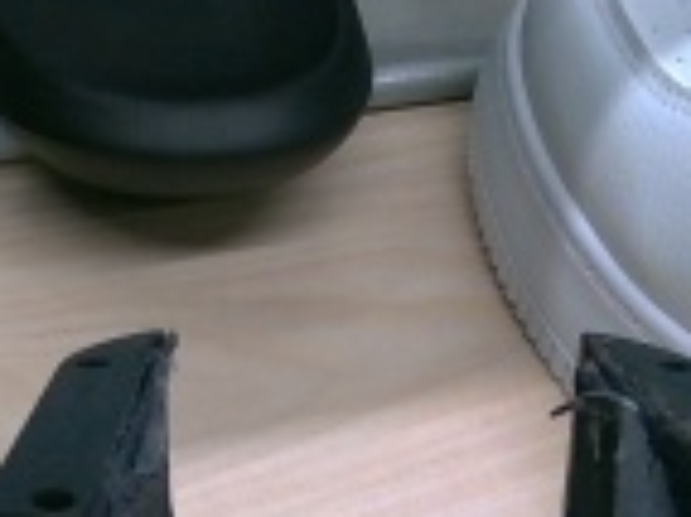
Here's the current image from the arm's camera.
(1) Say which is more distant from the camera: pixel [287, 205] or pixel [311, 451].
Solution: pixel [287, 205]
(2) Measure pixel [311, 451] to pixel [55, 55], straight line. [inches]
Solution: 3.7 in
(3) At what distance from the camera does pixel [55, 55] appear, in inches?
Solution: 8.4 in
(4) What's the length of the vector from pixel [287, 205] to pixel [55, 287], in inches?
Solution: 2.4 in
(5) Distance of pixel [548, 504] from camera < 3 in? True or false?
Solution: false
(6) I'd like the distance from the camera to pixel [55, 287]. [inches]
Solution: 8.5 in
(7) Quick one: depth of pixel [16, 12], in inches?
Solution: 8.9 in
